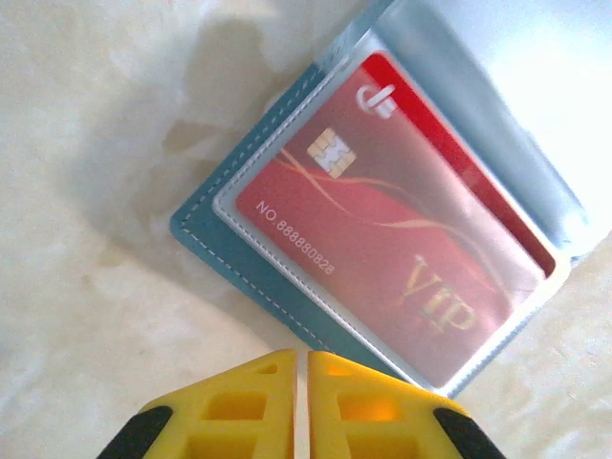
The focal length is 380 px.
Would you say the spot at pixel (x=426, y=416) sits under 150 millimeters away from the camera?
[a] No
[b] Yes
[b]
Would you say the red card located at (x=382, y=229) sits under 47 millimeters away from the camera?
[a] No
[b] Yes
[a]
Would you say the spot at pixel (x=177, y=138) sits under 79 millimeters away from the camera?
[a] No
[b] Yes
[a]
